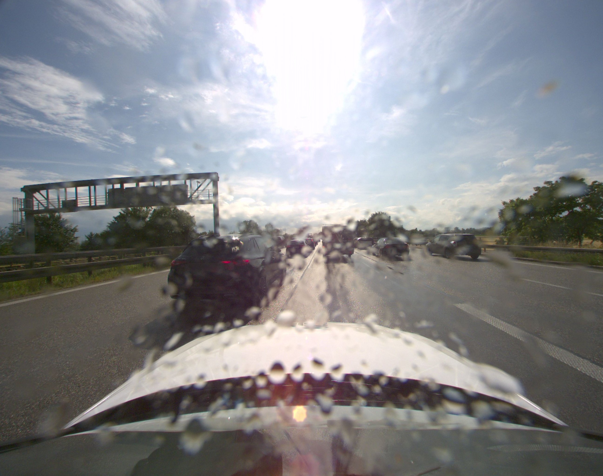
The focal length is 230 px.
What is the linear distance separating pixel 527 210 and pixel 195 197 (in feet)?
103

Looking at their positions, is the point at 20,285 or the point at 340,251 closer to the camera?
the point at 20,285

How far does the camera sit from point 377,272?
936 cm

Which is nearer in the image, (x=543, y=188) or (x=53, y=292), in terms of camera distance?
(x=53, y=292)

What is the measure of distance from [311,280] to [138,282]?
251 inches

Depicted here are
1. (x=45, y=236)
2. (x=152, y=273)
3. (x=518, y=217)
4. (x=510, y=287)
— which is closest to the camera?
(x=510, y=287)

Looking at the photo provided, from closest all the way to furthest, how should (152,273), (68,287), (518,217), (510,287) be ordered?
(510,287), (68,287), (152,273), (518,217)

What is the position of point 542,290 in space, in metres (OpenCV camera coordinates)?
(6.12, 1.38, 5.84)

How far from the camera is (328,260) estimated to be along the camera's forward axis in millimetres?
15594

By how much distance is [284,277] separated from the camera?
785 centimetres

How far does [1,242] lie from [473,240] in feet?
310

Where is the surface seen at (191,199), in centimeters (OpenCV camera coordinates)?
(-1143, -364, 2252)

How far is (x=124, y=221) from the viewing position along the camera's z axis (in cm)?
3974

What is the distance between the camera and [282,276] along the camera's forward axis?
300 inches

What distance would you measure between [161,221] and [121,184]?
25.0 metres

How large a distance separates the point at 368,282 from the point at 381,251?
8574 mm

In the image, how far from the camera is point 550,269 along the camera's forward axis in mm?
9294

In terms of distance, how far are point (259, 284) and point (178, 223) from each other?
5025 cm

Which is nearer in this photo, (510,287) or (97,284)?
(510,287)

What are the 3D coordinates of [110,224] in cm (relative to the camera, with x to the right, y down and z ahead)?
(-3401, -205, 3932)

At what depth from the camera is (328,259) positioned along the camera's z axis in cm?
1531

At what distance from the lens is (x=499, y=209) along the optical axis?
2488 cm

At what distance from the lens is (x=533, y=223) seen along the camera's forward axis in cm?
1954
